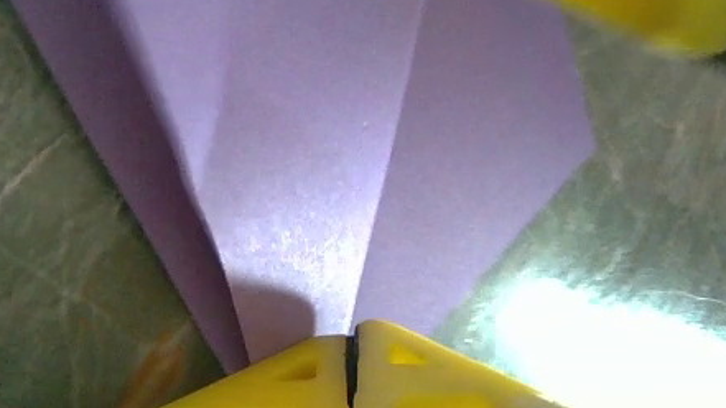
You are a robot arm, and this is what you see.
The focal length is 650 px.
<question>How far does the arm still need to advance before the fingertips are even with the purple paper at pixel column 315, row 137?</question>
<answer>1.5 centimetres</answer>
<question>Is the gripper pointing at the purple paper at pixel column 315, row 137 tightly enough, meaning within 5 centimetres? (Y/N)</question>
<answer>Y</answer>
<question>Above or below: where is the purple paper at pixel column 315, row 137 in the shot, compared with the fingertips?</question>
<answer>above</answer>
